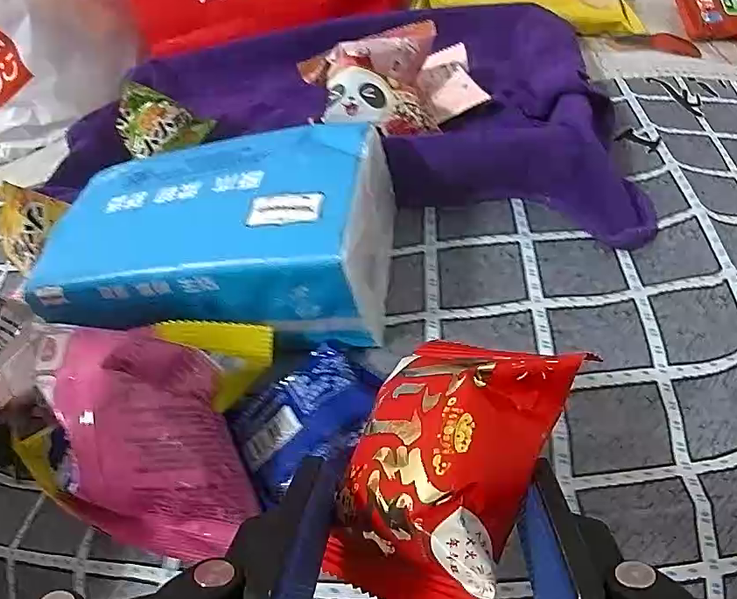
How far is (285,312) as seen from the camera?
0.632 ft

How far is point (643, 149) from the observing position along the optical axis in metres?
0.256

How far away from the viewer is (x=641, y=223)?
0.718ft

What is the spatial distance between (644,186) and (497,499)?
0.204m

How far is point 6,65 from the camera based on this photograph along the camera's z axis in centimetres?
39.7

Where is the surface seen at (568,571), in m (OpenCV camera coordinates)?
(0.031, 0.043, 0.073)

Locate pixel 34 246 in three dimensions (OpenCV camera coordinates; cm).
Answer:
(-16.6, -2.8, 22.9)

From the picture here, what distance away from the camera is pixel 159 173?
0.738ft

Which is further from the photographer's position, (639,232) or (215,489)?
(639,232)

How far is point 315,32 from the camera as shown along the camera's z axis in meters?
0.393

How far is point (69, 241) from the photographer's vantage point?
0.702 feet

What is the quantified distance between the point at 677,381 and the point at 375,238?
0.128 meters

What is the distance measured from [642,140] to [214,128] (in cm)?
26.6

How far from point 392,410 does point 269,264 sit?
7.9cm

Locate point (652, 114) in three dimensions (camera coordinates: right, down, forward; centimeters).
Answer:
(16.5, -11.3, 27.5)

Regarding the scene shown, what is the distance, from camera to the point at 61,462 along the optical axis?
157 millimetres

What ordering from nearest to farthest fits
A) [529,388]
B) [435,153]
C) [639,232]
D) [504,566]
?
[529,388]
[504,566]
[639,232]
[435,153]

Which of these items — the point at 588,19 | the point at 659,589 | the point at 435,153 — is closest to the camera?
the point at 659,589

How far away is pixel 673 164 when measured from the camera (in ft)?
0.780

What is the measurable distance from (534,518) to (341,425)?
8.6cm

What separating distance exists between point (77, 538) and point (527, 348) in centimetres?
18.8

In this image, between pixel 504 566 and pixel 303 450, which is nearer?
pixel 504 566

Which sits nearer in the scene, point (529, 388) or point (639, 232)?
point (529, 388)
